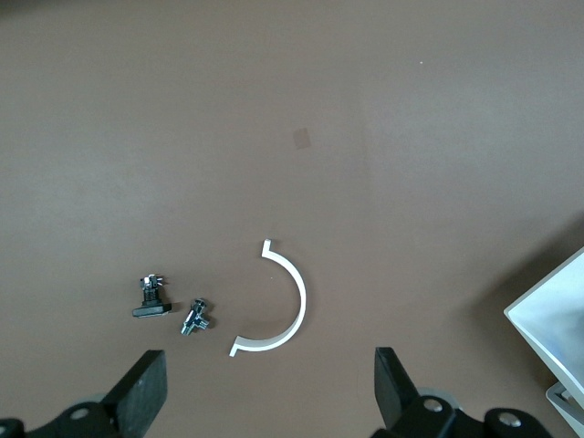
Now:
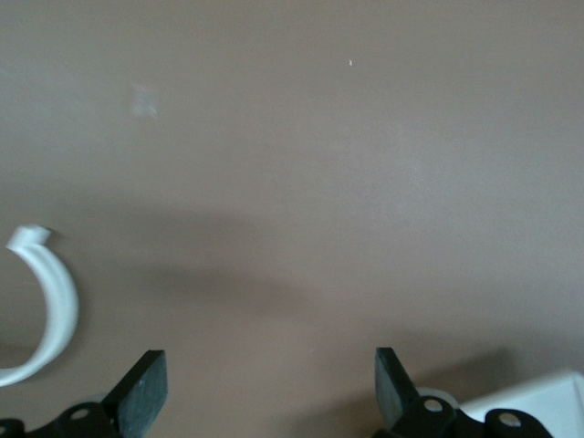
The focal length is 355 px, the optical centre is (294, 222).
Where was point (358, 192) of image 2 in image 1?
[456, 141]
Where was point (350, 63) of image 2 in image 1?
[421, 62]
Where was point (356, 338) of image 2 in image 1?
[491, 237]
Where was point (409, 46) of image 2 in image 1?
[455, 37]
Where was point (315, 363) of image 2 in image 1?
[469, 264]
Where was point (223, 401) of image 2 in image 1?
[417, 311]
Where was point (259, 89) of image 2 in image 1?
[370, 102]
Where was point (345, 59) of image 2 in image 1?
[417, 62]
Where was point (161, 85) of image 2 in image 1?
[309, 123]
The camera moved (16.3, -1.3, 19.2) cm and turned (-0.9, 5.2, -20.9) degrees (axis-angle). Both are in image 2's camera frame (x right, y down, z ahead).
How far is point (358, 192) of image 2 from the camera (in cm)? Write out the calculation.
In image 1: (456, 141)
Lens distortion: small
Without the rotation = (456, 141) rotated by (0.9, -5.2, 20.9) degrees = (438, 194)
Shift in x = 438 - 358 = 80 px
Pixels from centre = 438 - 294 = 144 px
Depth = (focal length * move right - pixels from centre * move ahead) / shift = (355 * 16.3 - 144 * 19.2) / 80 = (5786.5 - 2764.8) / 80 = 3021.7 / 80 = 37.8 cm
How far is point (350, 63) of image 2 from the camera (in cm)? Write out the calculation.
In image 1: (421, 62)
Lens distortion: small
Without the rotation = (421, 62) rotated by (0.9, -5.2, 20.9) degrees = (435, 110)
Shift in x = 435 - 350 = 85 px
Pixels from centre = 435 - 294 = 141 px
Depth = (focal length * move right - pixels from centre * move ahead) / shift = (355 * 16.3 - 141 * 19.2) / 85 = (5786.5 - 2707.2) / 85 = 3079.3 / 85 = 36.2 cm
